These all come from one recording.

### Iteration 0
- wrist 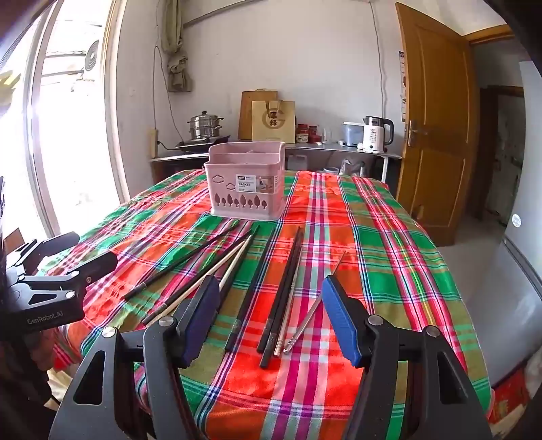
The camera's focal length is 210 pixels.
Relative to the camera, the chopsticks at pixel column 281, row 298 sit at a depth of 9 inches.
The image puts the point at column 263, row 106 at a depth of 51 inches.
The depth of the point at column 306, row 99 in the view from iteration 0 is 57 inches.
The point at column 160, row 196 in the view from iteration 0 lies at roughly 21 inches from the camera.

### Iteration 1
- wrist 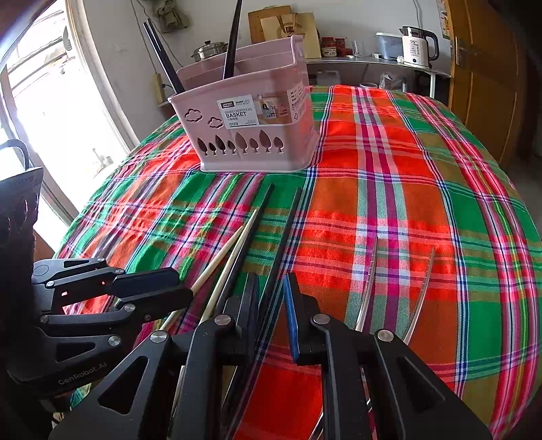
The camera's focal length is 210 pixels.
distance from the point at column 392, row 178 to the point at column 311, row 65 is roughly 54 inches
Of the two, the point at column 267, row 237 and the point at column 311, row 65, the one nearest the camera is the point at column 267, row 237.

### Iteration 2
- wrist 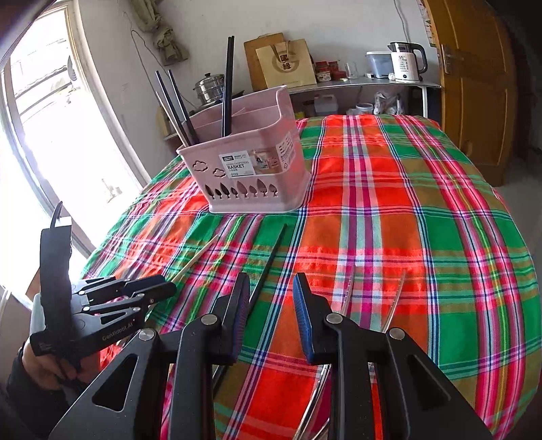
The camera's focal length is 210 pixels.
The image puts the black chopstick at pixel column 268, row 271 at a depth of 8 inches.

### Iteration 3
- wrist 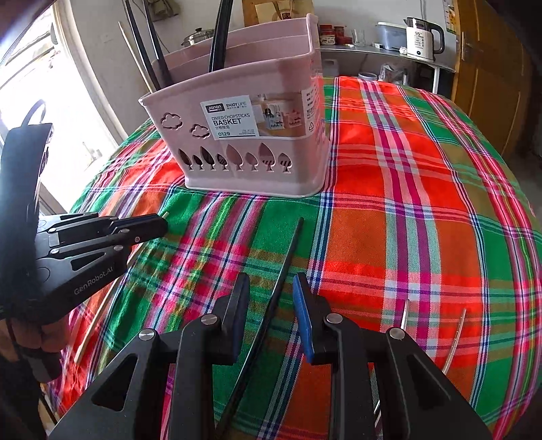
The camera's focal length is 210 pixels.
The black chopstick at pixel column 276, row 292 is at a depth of 5 inches.
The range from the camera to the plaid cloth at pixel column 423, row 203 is 5 inches.
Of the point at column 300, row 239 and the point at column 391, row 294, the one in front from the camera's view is the point at column 391, row 294.
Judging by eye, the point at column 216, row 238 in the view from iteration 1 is 7 inches from the camera.
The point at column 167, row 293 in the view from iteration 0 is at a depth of 9 inches.
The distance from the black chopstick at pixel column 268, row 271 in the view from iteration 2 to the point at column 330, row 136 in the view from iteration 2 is 13 inches.
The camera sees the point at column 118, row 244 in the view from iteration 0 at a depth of 13 inches.
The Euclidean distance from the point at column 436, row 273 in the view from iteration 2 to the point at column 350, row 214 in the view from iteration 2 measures 4 inches.
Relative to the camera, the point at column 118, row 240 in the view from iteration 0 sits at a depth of 13 inches.
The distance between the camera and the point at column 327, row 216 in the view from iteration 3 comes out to 6 inches.
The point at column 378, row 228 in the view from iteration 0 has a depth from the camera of 14 inches.
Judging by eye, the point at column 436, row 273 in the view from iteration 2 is 5 inches from the camera.
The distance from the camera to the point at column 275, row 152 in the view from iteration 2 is 8 inches.
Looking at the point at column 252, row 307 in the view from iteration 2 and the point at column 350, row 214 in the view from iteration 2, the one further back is the point at column 350, row 214 in the view from iteration 2.
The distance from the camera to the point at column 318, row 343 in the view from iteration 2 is 3 inches.
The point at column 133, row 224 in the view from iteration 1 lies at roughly 9 inches from the camera.
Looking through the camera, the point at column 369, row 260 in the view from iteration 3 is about 5 inches away.
